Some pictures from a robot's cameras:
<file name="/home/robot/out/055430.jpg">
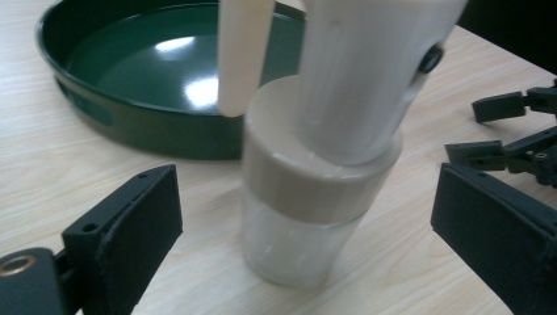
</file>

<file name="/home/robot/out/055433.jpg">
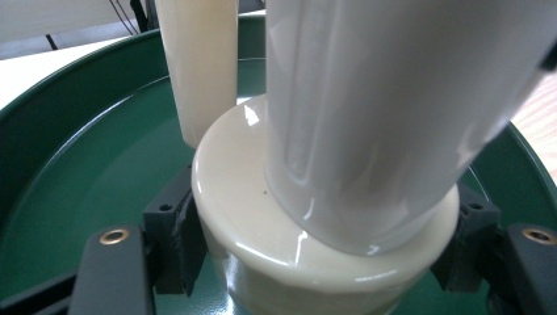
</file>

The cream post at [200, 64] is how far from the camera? Estimated at 7.8 cm.
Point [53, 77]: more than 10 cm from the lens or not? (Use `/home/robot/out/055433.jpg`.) yep
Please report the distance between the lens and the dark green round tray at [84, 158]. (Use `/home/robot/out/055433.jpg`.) That's 20.4 cm.
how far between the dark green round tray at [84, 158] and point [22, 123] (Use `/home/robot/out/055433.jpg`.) Best guess: 4.0 cm.
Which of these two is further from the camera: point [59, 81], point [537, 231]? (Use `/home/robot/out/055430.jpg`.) Point [59, 81] is further.
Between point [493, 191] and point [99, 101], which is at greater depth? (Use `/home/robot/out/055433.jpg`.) Point [99, 101] is more distant.
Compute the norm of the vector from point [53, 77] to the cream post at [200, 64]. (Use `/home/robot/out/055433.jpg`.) Close to 17.5 cm.
